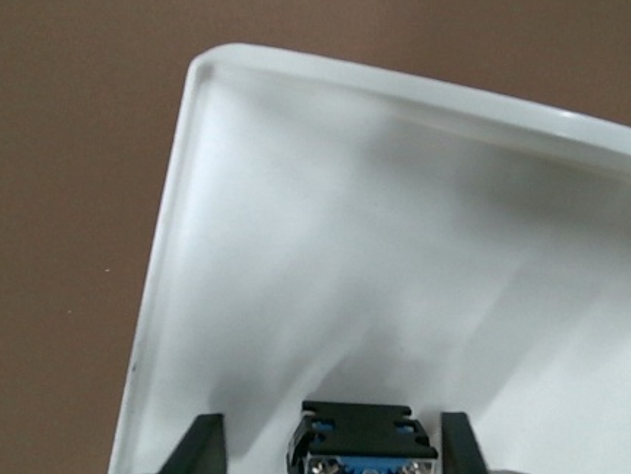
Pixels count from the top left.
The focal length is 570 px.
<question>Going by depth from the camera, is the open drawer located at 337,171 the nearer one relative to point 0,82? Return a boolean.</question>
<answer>true</answer>
